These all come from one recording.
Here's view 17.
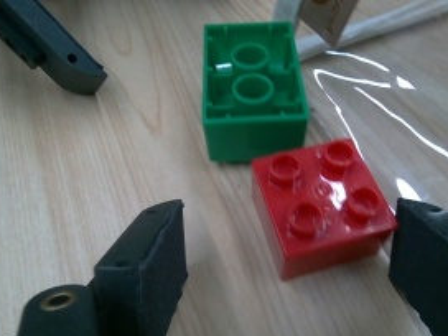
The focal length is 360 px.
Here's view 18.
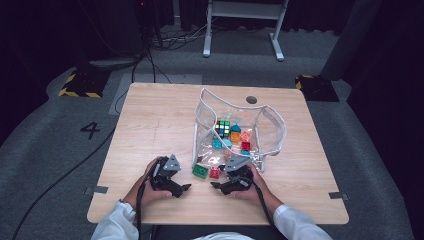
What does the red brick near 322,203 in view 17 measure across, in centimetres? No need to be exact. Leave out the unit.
3
